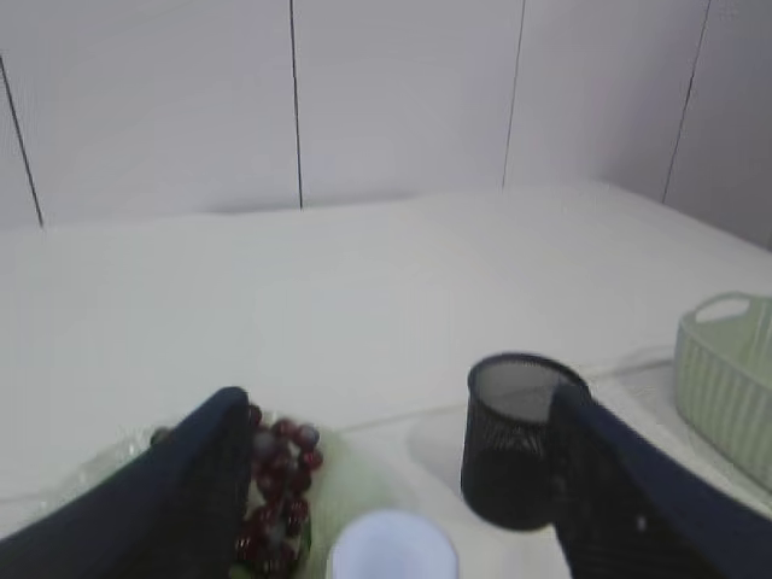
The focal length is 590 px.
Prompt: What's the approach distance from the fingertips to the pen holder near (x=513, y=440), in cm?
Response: approx. 22.9 centimeters

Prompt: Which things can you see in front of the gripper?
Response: I can see a bunch of dark red grapes on something pale green, a black mesh cup, a light green basket and a rounded white object.

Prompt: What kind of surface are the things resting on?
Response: They are resting on a plain white surface, like a tabletop.

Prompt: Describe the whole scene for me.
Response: Two dark, blurry gripper fingers reach in from the bottom of the view, with a rounded white object between them. Dark red grapes lie on something pale green to the left, while a black mesh cup and a light green basket are to the right. Behind them is a pale wall or panel with thin dark vertical lines.

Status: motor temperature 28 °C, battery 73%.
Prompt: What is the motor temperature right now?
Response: 28 °C

